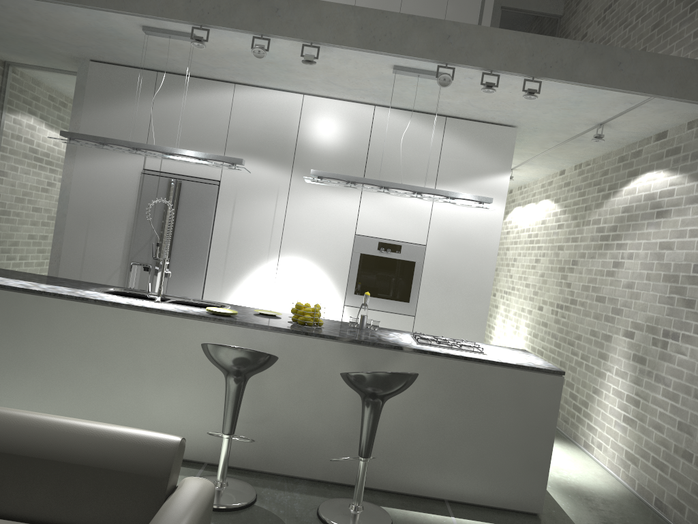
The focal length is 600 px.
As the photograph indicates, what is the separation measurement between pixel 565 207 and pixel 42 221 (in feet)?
19.8

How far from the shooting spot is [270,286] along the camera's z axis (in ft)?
19.3

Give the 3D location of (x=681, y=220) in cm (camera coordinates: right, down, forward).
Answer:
(260, -32, 473)

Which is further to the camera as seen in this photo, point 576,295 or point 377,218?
point 576,295

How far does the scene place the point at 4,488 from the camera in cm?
225

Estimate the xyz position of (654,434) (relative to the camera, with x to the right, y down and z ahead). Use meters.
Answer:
(2.35, 1.33, 4.65)

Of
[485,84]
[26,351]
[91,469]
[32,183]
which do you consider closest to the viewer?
[91,469]

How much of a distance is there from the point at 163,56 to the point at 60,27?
0.83 metres

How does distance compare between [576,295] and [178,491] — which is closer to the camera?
[178,491]

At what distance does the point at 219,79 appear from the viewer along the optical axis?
5.86 metres

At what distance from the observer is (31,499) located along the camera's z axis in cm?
225

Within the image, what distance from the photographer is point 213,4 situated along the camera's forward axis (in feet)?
14.3

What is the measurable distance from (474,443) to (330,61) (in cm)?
304

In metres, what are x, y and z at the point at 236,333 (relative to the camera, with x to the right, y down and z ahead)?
(-0.74, 0.47, 3.99)

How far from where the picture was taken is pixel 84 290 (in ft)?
14.2

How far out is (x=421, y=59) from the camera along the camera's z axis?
4.37 meters

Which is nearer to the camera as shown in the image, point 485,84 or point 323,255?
point 485,84

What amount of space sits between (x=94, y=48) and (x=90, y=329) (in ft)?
9.31

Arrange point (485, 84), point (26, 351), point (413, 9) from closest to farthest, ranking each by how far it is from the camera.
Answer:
point (26, 351) → point (485, 84) → point (413, 9)

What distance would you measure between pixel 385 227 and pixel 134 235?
2.43 m

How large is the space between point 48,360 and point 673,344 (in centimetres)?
448

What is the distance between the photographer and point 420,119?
19.2ft

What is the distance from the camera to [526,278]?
852 cm
